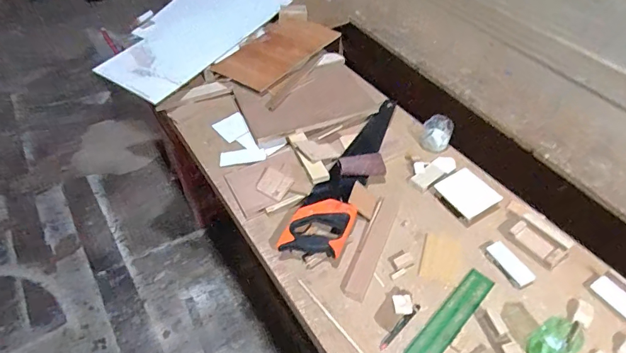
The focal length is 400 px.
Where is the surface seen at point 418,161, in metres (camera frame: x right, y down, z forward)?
(0.238, -0.033, 0.912)

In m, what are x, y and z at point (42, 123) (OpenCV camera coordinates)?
(-1.471, -0.289, 2.202)

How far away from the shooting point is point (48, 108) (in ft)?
7.176

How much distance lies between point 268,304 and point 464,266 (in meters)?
0.911

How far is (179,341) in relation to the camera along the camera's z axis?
1400 millimetres

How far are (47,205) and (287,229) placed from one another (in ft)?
4.770

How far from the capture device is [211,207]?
1.781 m

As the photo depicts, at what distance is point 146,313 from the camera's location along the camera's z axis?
1.442 metres

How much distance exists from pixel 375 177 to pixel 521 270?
0.329m

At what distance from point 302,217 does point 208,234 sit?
1.016 metres

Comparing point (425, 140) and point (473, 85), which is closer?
point (425, 140)

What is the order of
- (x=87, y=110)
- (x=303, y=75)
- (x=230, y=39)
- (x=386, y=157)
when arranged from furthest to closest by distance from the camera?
(x=87, y=110)
(x=230, y=39)
(x=303, y=75)
(x=386, y=157)

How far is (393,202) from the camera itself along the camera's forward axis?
853mm

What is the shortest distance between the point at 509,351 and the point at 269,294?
3.300 ft

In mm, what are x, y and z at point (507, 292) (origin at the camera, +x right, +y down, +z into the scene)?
(349, 207, 726)

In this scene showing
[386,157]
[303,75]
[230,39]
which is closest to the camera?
[386,157]

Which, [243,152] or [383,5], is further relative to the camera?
[383,5]

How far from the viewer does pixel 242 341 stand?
1424 millimetres

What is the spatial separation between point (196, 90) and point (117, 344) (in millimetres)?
946

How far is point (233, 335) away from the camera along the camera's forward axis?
1.427 meters

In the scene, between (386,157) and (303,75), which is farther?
(303,75)

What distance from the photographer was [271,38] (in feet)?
3.878

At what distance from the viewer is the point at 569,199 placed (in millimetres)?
899
